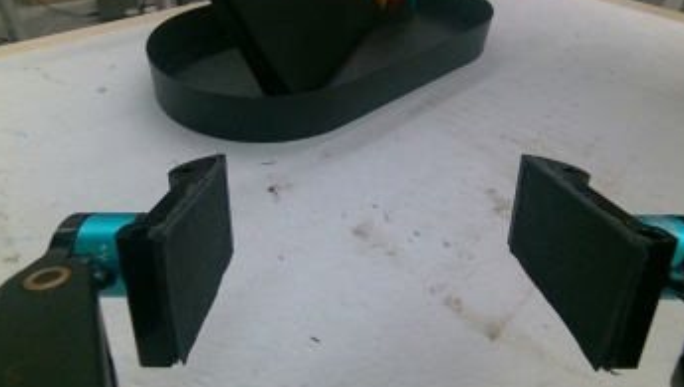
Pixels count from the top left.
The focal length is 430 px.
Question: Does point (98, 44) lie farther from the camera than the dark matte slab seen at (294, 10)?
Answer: yes

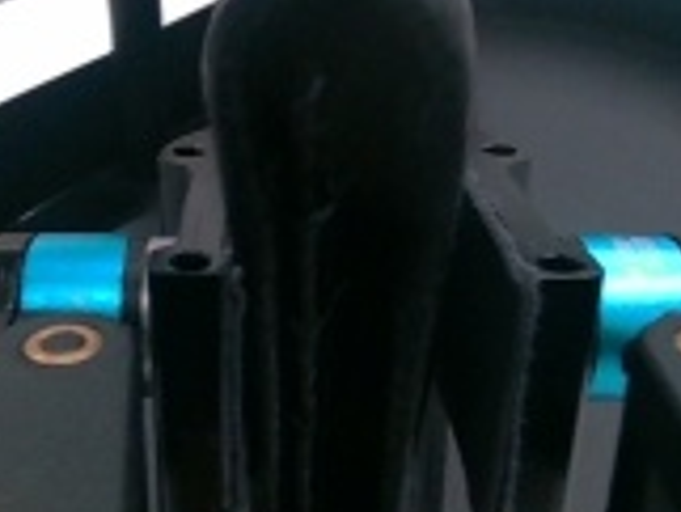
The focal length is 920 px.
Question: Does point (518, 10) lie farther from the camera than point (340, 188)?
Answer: yes

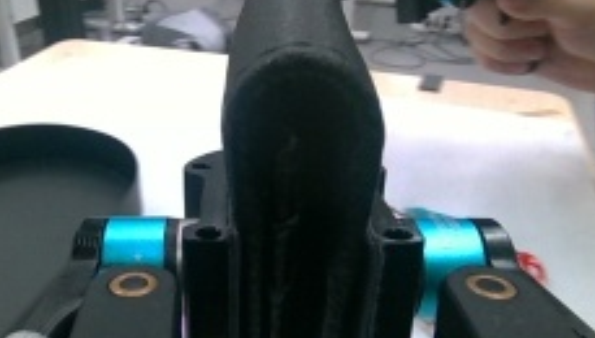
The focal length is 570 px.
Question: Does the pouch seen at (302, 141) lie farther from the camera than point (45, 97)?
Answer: no

